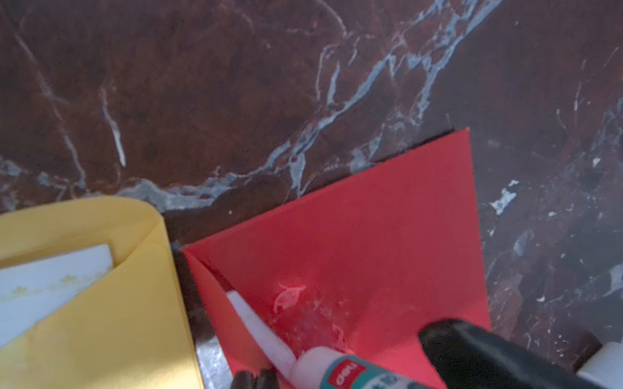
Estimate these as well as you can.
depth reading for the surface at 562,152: 0.158 metres
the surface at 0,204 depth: 0.074 metres
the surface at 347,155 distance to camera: 0.116 metres
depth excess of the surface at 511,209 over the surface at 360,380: 0.068 metres
